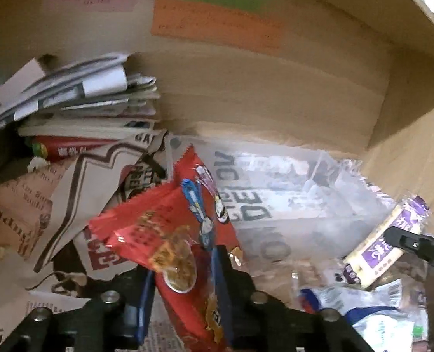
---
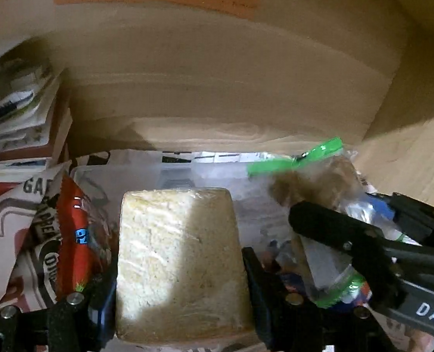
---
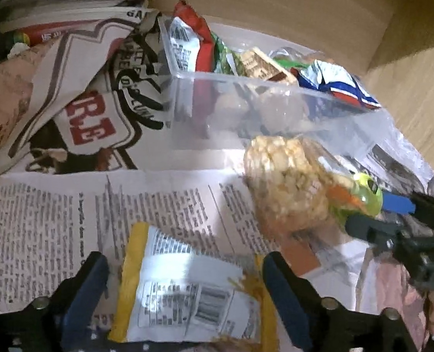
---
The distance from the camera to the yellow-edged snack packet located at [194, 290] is 95 millimetres.
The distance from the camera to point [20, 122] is 161 millimetres.
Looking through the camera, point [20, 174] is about 127 millimetres away.
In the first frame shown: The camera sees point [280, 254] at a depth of 250 millimetres.
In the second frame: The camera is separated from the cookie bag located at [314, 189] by 148 millimetres.
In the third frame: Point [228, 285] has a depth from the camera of 99 millimetres.
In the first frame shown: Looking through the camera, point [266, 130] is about 434 millimetres away.
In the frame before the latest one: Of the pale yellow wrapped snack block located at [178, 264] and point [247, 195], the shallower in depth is the pale yellow wrapped snack block located at [178, 264].
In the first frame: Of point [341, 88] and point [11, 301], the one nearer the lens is point [11, 301].
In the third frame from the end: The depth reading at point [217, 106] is 387 millimetres.
